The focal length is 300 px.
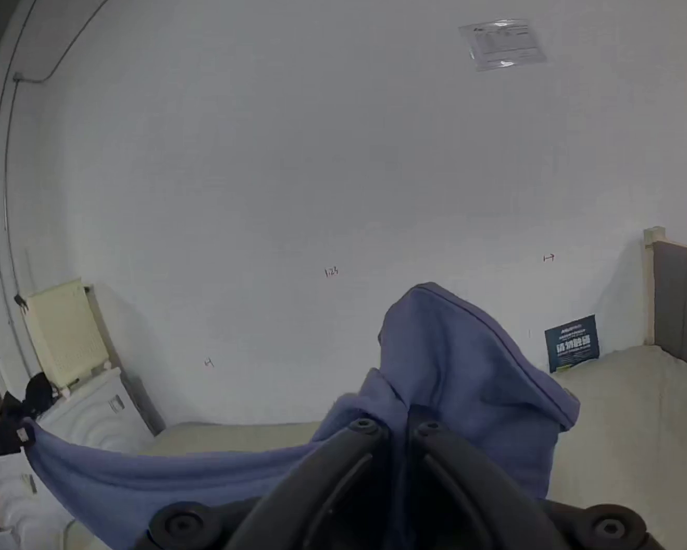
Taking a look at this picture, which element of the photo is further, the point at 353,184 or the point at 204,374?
the point at 204,374

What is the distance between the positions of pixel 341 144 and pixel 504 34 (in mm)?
581

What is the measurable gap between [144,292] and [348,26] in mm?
1256

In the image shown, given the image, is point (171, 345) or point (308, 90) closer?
point (308, 90)

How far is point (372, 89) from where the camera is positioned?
2.339 feet

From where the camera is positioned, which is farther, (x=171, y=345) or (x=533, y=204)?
(x=171, y=345)

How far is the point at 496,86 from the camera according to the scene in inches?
24.22

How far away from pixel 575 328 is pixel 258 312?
100.4cm

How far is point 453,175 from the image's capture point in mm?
705

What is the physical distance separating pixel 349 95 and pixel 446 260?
0.54m

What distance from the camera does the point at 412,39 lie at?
646mm

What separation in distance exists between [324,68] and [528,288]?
0.87m

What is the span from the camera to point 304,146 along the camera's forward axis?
0.80 m

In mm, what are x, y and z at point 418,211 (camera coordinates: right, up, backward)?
(194, 168, -752)

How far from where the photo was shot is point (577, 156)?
58.5 centimetres

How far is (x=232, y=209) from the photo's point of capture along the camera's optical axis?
90.8cm

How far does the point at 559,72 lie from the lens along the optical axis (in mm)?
542

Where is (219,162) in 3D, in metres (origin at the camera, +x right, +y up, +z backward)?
(-0.419, 0.360, -0.890)

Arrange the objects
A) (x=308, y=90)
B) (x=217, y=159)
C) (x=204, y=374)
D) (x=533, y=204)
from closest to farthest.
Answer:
(x=533, y=204)
(x=308, y=90)
(x=217, y=159)
(x=204, y=374)

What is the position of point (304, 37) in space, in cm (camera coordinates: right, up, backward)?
(-15.7, 72.3, -72.5)

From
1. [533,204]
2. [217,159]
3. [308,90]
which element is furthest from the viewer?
[217,159]

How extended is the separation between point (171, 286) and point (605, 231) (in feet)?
4.92

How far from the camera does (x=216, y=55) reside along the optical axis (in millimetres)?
817
